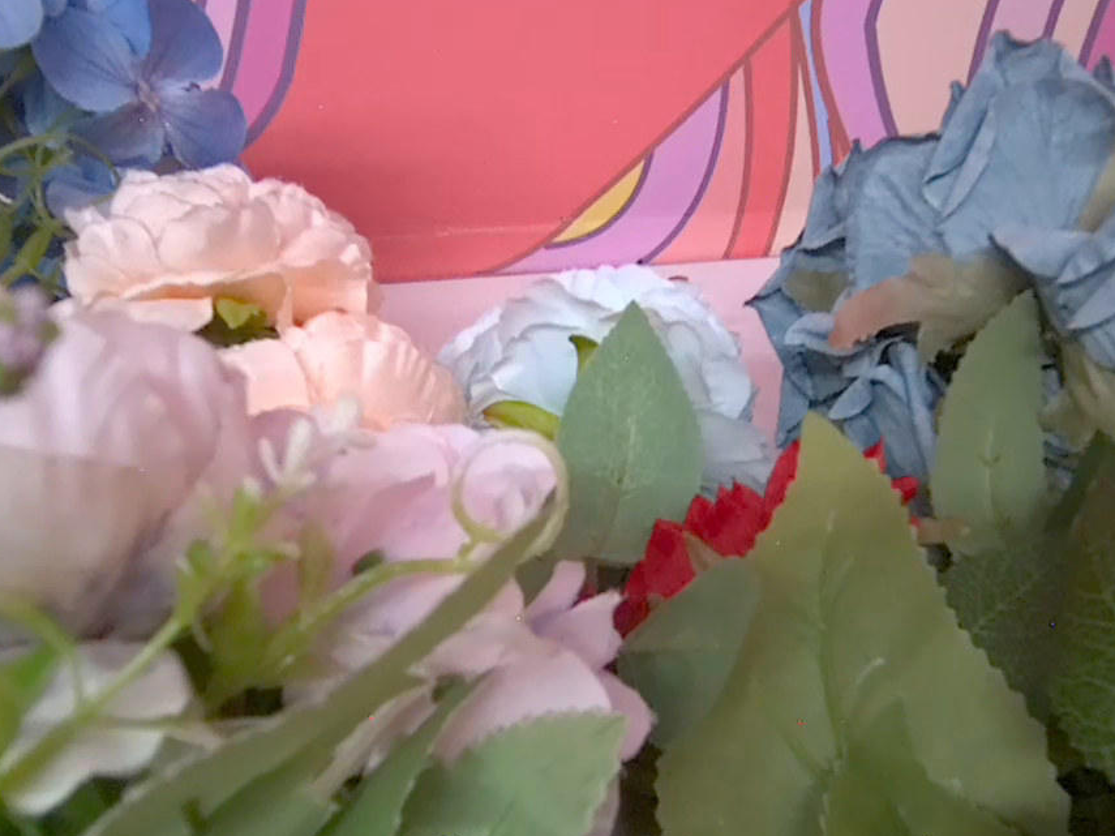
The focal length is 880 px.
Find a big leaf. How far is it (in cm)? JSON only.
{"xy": [862, 651], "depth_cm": 14.5}
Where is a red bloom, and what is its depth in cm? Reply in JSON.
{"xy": [680, 543], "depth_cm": 15.5}
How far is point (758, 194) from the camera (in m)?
0.408
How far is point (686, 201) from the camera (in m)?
0.407
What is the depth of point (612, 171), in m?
0.396
